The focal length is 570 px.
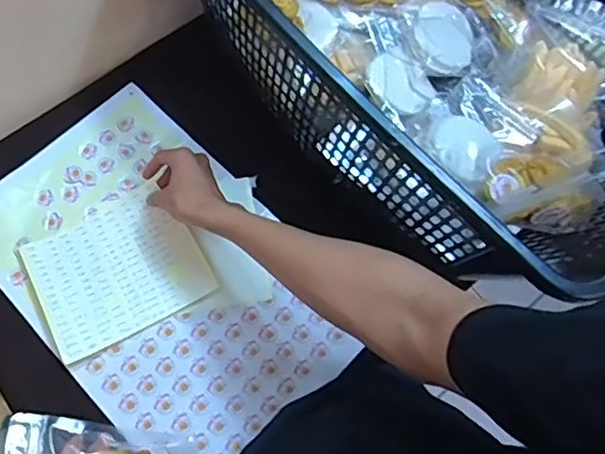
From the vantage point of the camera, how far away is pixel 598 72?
29.80 inches

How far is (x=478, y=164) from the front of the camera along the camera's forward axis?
626mm

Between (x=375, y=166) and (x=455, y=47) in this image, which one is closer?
(x=375, y=166)

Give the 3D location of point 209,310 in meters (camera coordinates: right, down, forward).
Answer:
(-0.121, 0.105, 0.731)

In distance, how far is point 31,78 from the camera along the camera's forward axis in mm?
747

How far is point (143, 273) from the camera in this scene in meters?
0.717

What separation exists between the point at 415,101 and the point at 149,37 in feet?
1.235

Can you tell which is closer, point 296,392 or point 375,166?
point 375,166

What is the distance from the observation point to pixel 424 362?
0.467 meters

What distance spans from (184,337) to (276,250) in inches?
8.72

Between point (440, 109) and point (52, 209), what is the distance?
50.4cm

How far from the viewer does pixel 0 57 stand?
725 millimetres

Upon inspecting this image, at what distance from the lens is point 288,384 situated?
72.7cm

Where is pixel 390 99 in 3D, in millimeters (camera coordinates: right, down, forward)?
(93, -142, 657)

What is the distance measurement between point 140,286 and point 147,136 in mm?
215

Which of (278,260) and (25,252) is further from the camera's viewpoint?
(25,252)

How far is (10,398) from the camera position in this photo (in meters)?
0.669

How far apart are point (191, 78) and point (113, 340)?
14.42 inches

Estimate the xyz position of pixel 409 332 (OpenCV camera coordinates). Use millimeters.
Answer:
(78, 80, 481)

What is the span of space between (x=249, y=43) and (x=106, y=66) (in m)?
0.272

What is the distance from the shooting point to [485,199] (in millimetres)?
631
